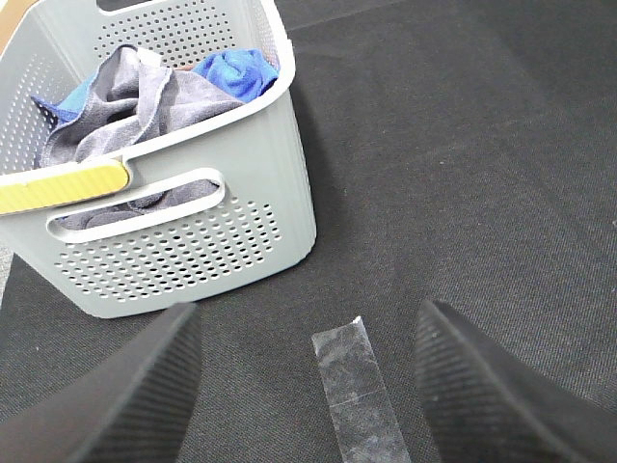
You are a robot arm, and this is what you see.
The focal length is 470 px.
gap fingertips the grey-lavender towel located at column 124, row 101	0.412 m
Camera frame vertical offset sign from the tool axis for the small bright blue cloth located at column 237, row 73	up
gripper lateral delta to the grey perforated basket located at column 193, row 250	left by 0.089 m
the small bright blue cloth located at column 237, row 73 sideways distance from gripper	left by 0.068 m
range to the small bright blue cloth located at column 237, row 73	0.510 m
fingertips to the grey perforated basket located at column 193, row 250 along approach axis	0.249 m
